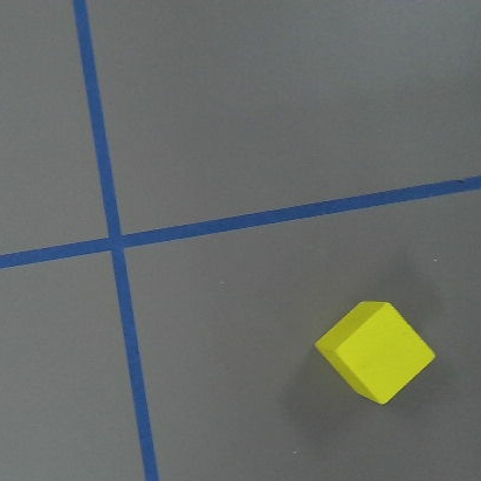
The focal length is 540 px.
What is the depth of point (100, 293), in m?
0.414
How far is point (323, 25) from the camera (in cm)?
42.5
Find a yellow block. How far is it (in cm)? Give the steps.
Pixel: (375, 350)
Edge pixels: (344, 316), (406, 384)
Apparent size = sqrt((406 - 344)^2 + (384 - 316)^2) = 92 px
Real size ≈ 6.5 cm
Distance from the camera = focal length * real size / apparent size = 540 * 6.5 / 92 = 38.2 cm
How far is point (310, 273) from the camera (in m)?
0.421
